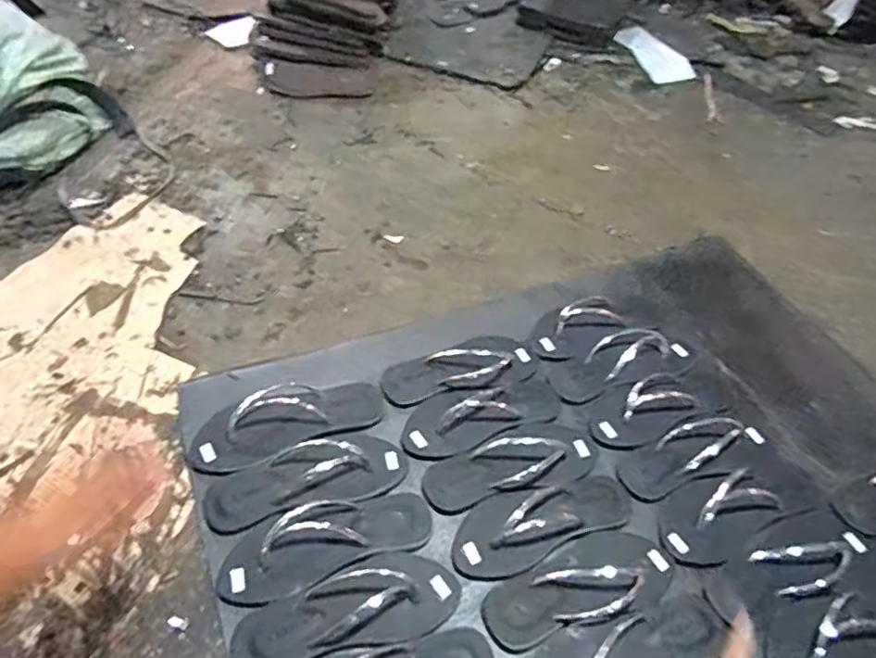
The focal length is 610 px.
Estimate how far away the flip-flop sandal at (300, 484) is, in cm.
75.6
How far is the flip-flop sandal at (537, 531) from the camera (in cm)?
74.5
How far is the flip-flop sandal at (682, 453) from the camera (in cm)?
83.0
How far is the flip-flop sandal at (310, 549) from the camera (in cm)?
70.6
